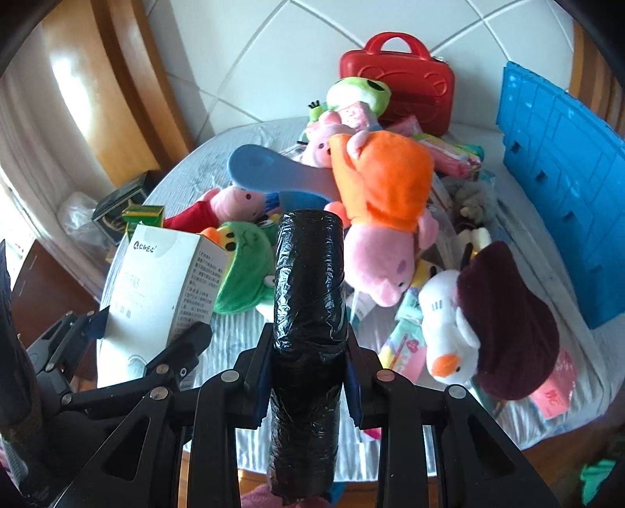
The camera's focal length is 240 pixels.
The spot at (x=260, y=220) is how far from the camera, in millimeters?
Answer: I'd say 342 mm.
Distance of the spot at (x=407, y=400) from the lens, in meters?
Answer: Looks like 0.061 m.
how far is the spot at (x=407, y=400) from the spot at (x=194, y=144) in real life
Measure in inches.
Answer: I'd say 38.2 in.
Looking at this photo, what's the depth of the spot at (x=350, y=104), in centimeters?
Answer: 32.0 cm from the camera.
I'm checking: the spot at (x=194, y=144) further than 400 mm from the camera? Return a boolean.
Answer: true
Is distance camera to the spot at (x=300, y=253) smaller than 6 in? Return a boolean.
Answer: true
